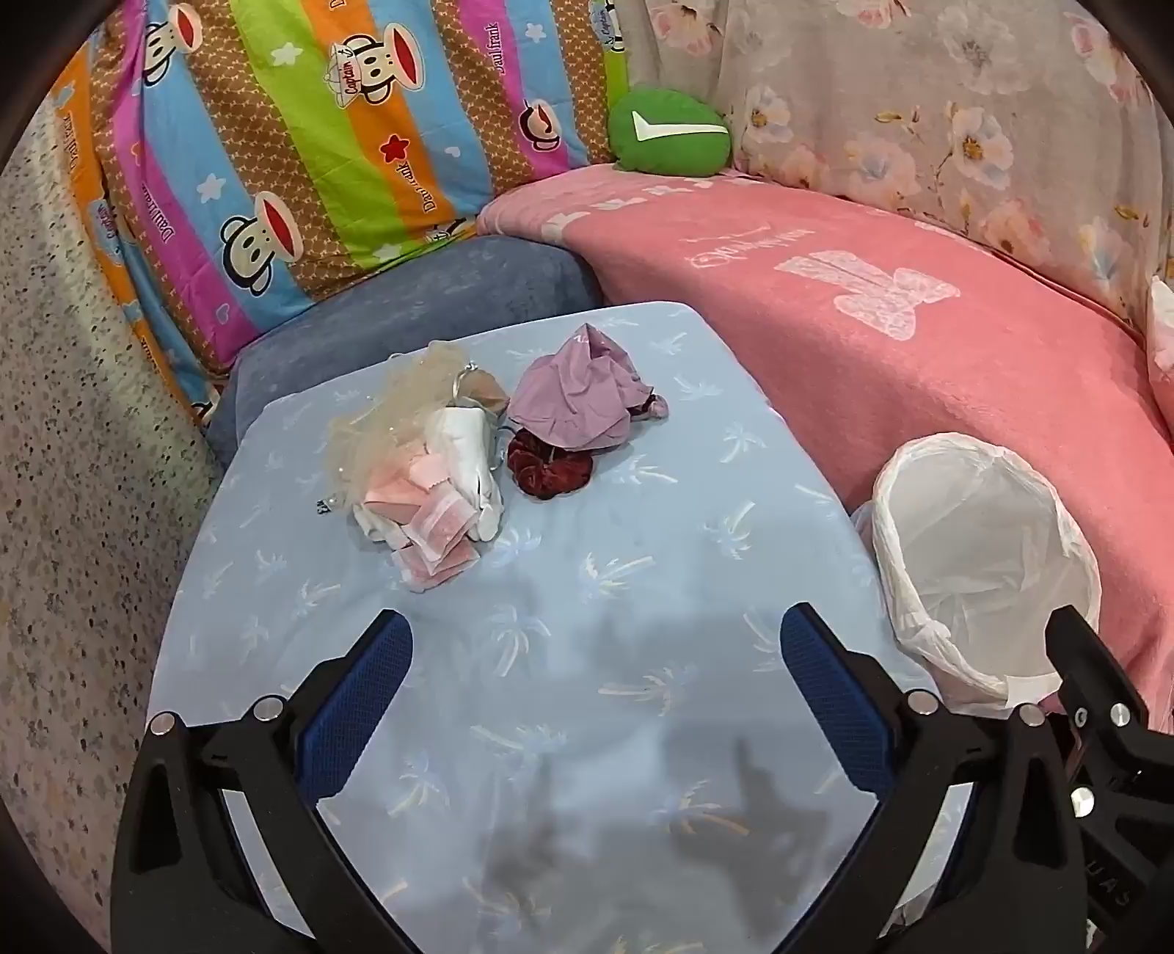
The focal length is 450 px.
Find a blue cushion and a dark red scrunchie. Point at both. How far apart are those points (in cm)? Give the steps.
Blue cushion: at (486, 282), depth ≈ 75.7 cm
Dark red scrunchie: at (548, 472), depth ≈ 35.1 cm
Gap across the image ≈ 39.2 cm
Depth gap = 75.7 - 35.1 = 40.6 cm
Straight-line distance = sqrt(gap across the image^2 + depth gap^2) = sqrt(39.2^2 + 40.6^2) = 56.4 cm
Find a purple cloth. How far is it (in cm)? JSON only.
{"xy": [572, 398], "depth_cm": 33.9}
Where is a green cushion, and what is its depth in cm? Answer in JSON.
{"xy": [646, 144], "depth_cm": 99.6}
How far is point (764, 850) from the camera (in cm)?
16.7
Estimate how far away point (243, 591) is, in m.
0.324
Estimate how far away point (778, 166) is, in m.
0.932
